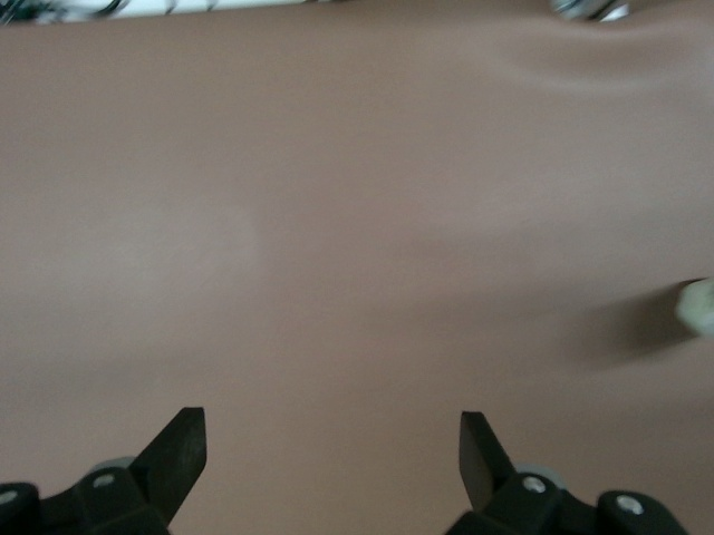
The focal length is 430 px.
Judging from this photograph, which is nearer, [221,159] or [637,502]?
[637,502]

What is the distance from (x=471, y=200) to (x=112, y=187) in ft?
1.377

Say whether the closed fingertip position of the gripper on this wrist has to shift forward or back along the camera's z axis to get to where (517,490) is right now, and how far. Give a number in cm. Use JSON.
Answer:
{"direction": "back", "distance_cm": 6.1}

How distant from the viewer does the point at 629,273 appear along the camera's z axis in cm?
53.3

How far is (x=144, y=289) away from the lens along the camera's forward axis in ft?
1.656

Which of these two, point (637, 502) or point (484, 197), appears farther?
point (484, 197)

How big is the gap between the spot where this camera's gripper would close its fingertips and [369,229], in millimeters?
367

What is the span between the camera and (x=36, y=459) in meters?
0.512

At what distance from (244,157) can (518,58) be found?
34.2 centimetres

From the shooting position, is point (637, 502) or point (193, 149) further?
point (193, 149)

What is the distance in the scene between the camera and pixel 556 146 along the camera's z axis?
517 mm

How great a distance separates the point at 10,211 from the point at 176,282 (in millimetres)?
204

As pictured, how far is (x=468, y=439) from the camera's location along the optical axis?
0.139 m

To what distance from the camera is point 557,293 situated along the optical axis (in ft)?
1.738

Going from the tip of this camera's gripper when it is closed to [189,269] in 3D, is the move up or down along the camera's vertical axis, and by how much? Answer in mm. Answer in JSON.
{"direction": "up", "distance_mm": 66}

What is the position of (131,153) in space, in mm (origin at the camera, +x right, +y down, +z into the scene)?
(-264, -137, 494)

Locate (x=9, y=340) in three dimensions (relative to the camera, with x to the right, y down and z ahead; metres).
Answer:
(-0.411, 0.080, 0.502)

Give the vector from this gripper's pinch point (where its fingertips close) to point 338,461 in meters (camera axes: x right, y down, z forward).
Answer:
(-0.017, 0.171, 0.365)

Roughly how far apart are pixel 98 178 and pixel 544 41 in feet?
1.789

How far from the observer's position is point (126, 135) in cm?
49.2

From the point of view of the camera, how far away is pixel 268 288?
1.678 ft

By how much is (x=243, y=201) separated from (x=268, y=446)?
297 millimetres

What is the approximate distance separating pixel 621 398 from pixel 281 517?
0.452 meters

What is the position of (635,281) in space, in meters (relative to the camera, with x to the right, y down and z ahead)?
(0.342, 0.011, 0.534)

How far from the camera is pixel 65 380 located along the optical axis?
19.98 inches
